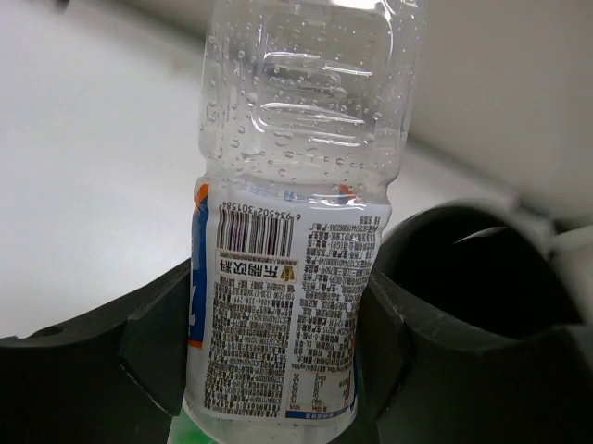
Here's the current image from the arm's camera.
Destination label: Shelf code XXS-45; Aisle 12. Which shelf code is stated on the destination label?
XXS-45

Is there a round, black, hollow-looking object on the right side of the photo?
Yes, there is.

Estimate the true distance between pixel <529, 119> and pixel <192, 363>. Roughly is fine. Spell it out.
twenty-six inches

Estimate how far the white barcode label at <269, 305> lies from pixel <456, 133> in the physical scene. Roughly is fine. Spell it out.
twenty-five inches

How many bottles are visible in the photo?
One bottle

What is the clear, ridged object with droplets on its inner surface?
It is a transparent plastic bottle.

